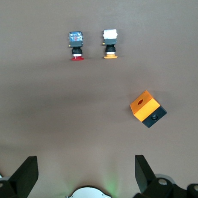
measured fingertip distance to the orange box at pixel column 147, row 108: 13.3 inches
